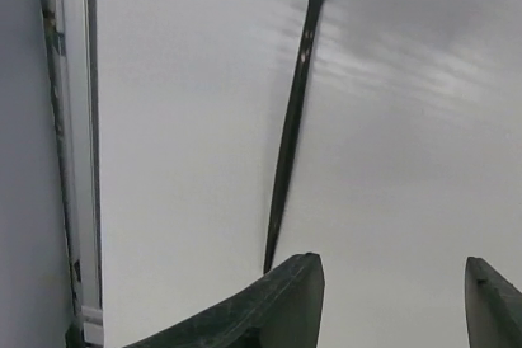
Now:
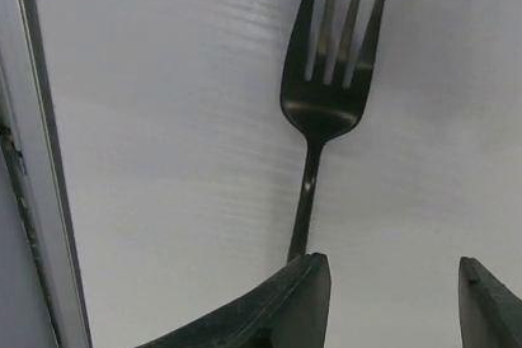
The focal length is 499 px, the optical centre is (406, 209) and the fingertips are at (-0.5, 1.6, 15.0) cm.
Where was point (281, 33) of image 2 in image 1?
out of view
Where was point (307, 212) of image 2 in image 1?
[301, 93]
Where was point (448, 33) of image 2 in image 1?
out of view
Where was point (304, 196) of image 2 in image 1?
[299, 70]
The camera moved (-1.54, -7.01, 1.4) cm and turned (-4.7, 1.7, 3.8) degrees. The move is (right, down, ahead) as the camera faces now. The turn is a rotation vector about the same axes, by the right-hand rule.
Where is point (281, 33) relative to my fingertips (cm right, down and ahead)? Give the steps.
Match in image 1: out of view, so can't triangulate
Depth: about 14.6 cm
Right of the camera = (x - centre x) * depth / focal length = (281 - 406) * 14.6 / 499 = -3.7 cm
Down from the camera = (y - centre y) * depth / focal length = (33 - 209) * 14.6 / 499 = -5.1 cm
Offset = (right, down, depth) - fingertips = (-3.7, -5.1, 14.6) - (-0.5, 1.6, 15.0) = (-3.2, -6.7, -0.4) cm
Between the fingers? no
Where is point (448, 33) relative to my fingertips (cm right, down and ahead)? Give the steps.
Match in image 1: out of view, so can't triangulate
Depth: about 14.8 cm
Right of the camera = (x - centre x) * depth / focal length = (448 - 406) * 14.8 / 499 = 1.2 cm
Down from the camera = (y - centre y) * depth / focal length = (33 - 209) * 14.8 / 499 = -5.2 cm
Offset = (right, down, depth) - fingertips = (1.2, -5.2, 14.8) - (-0.5, 1.6, 15.0) = (1.7, -6.8, -0.2) cm
Between the fingers? no
